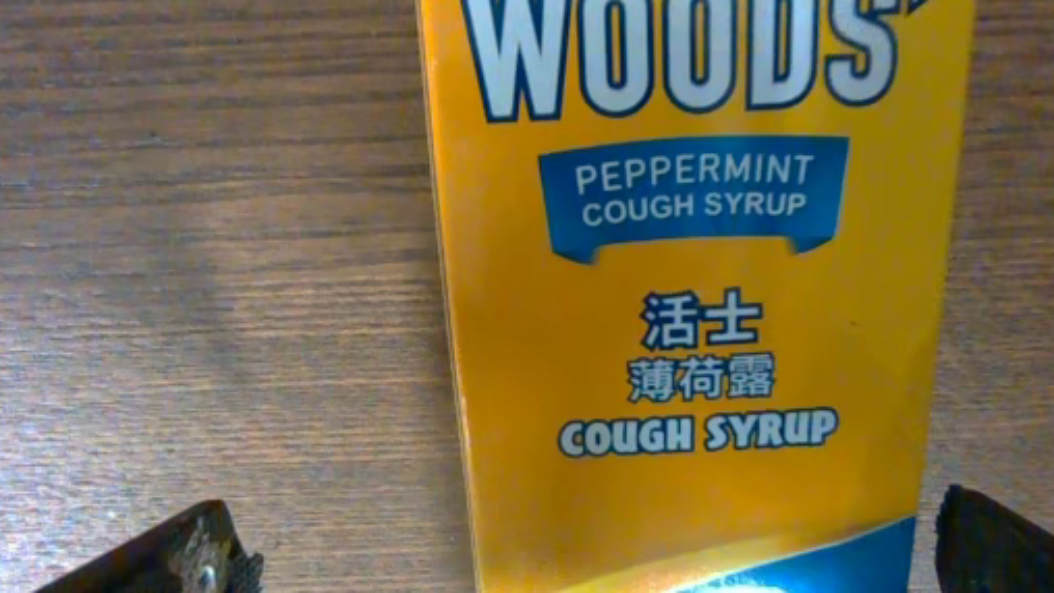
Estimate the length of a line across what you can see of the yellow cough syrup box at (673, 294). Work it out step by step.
Physical size: about 5.2 cm
Opposite edges: (447, 294), (940, 294)
Size in the image = 940 - 447 = 493 px
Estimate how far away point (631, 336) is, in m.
0.071
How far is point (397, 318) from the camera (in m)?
0.116
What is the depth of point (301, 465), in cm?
12.3
